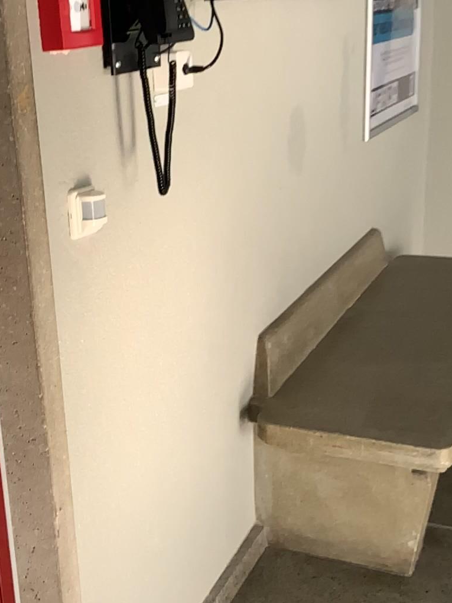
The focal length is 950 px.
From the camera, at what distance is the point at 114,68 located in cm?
167

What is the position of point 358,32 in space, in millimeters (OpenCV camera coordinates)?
(453, -919, 3299)

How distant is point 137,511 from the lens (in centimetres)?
199

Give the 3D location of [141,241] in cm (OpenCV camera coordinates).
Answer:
(-17, -12, 191)

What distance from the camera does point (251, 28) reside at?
2.40m

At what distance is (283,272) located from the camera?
2794mm

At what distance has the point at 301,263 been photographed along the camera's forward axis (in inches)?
116

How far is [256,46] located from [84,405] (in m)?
1.14

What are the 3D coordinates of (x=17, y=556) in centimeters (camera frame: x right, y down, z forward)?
(-36, 44, 161)

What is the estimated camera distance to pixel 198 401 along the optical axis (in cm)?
226

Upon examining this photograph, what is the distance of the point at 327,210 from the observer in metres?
3.17

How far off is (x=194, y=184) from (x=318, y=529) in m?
1.08

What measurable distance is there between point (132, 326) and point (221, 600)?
0.91m

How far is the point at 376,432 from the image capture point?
2.36 metres

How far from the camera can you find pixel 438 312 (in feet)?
10.5
